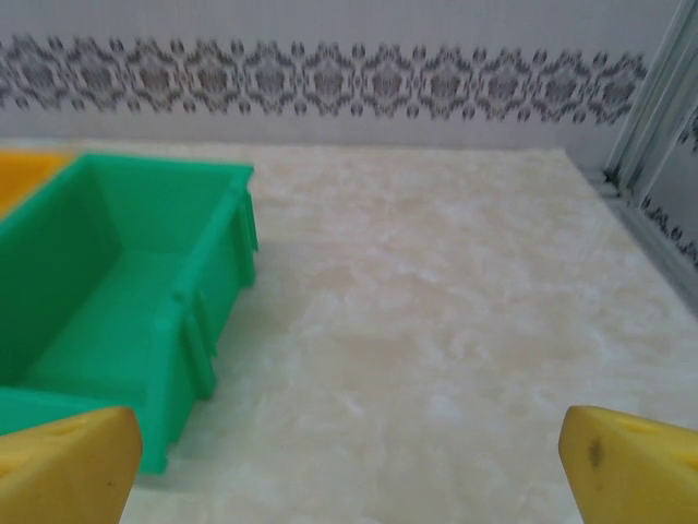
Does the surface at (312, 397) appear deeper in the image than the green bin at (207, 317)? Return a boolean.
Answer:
True
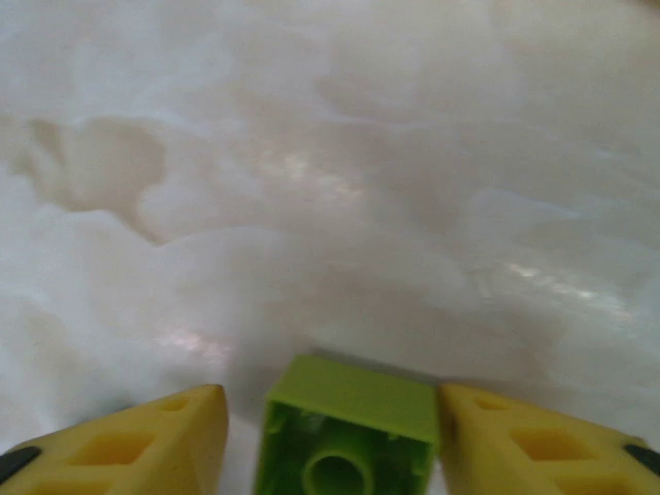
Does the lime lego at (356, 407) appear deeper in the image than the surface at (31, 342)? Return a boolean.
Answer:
False
